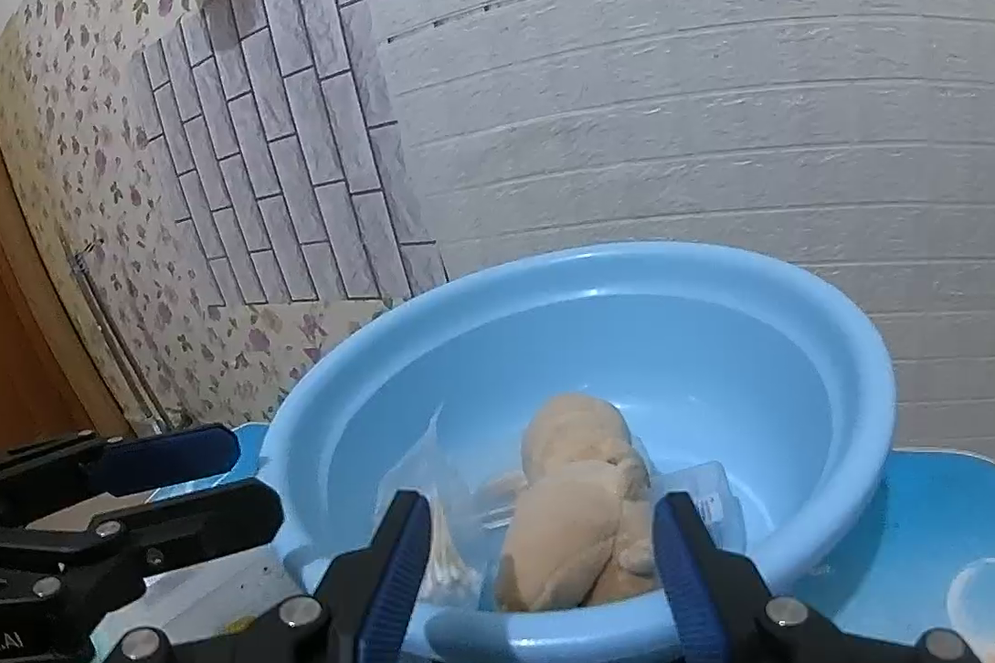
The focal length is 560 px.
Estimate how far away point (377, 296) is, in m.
0.924
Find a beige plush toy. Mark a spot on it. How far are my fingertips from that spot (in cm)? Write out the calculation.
Where the fingertips would meet: at (546, 510), depth ≈ 12.9 cm
Beige plush toy: at (575, 546), depth ≈ 14.6 cm
Forward = object depth - fingertip depth = 14.6 - 12.9 = 1.7 cm
Right of the fingertips ≈ 0.8 cm
Down from the fingertips ≈ 1.5 cm
Distance = sqrt(forward^2 + right^2 + down^2) = sqrt(1.7^2 + 0.8^2 + 1.5^2) = 2.4 cm
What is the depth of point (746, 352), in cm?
26.6
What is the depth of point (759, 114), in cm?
57.7
